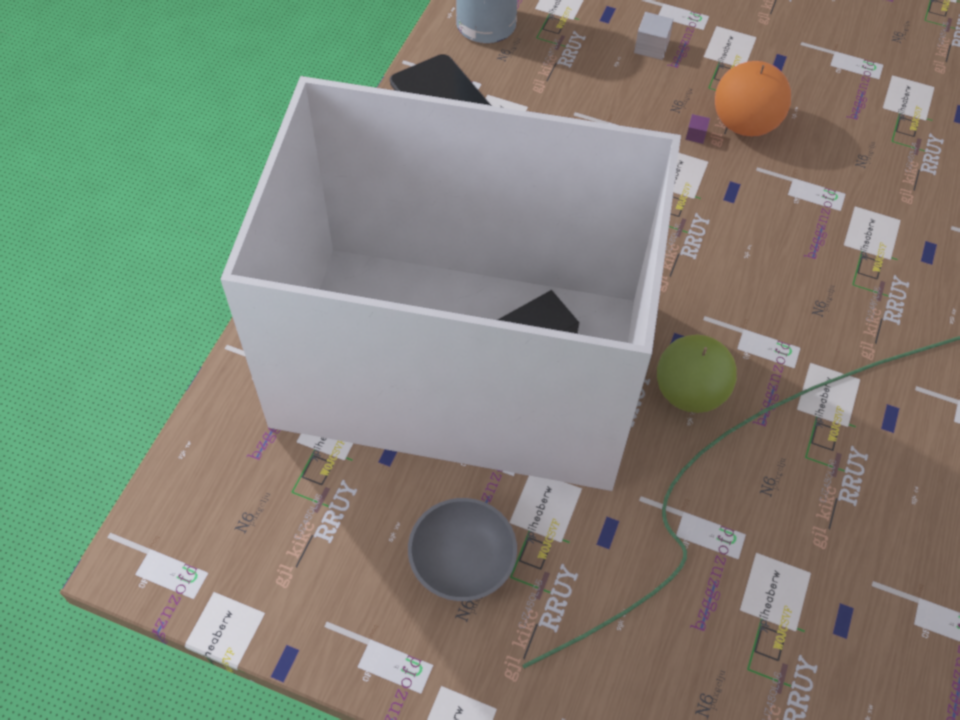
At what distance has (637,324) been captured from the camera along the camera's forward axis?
0.873m

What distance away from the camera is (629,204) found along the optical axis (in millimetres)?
901

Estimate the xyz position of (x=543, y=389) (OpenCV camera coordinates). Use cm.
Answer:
(4.6, 2.2, 79.6)

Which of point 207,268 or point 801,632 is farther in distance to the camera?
point 207,268

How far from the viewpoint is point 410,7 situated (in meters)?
2.223

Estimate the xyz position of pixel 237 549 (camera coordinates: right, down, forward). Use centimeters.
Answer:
(-19.7, 15.4, 88.4)

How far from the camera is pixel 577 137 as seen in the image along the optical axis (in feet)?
2.778

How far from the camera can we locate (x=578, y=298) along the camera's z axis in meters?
1.014

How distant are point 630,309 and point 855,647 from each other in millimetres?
350

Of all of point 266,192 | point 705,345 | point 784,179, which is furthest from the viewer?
point 784,179

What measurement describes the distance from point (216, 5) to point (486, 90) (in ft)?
4.168

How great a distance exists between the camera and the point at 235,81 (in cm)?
210.7

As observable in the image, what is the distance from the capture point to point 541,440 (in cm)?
86.4

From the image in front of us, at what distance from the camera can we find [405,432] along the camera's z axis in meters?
0.899

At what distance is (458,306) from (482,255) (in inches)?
2.05

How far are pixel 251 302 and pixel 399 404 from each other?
0.498 feet

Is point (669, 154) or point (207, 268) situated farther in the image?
point (207, 268)

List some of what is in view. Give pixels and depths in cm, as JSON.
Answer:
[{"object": "bowl", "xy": [462, 549], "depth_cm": 88.3}]
